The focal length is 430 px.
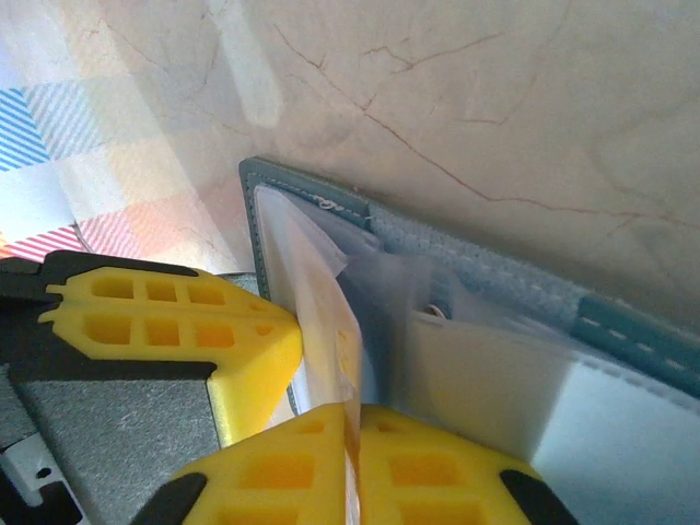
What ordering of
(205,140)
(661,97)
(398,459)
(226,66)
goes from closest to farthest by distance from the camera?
(661,97)
(398,459)
(226,66)
(205,140)

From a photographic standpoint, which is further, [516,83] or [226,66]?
[226,66]

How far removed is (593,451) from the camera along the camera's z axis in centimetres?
6.1

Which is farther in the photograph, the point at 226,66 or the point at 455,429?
the point at 226,66

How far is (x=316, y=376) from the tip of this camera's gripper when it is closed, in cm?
3.2

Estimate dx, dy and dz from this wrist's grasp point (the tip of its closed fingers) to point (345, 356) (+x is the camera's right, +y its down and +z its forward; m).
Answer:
(-0.001, -0.015, -0.001)

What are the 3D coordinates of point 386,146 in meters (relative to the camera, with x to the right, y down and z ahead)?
(0.008, -0.023, 0.082)

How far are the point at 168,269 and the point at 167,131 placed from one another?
0.069 m

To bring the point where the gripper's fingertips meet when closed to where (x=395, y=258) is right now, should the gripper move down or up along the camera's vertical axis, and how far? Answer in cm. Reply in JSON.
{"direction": "up", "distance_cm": 3.6}

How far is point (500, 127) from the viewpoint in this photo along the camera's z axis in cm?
6.3

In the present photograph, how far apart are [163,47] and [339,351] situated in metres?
0.117

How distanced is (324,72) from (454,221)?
0.041m

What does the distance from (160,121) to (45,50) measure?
18.5 centimetres

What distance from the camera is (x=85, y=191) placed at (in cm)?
38.3

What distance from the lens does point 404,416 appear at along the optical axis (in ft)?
0.266

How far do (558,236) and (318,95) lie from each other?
5.6 cm

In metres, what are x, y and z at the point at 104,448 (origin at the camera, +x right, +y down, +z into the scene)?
(-0.052, 0.040, 0.091)

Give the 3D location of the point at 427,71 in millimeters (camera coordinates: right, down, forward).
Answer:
(13, -31, 69)

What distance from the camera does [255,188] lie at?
0.121 m

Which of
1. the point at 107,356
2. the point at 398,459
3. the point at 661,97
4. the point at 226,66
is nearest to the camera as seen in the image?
the point at 661,97

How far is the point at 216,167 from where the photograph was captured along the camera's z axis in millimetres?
146

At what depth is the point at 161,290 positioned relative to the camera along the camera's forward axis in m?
0.121

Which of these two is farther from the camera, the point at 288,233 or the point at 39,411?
the point at 288,233

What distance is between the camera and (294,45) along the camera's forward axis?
9.1 centimetres

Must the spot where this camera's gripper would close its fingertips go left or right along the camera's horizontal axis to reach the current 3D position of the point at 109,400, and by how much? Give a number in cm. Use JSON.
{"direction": "left", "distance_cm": 4.9}

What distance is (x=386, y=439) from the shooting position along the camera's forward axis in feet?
0.238

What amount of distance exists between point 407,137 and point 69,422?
0.086 metres
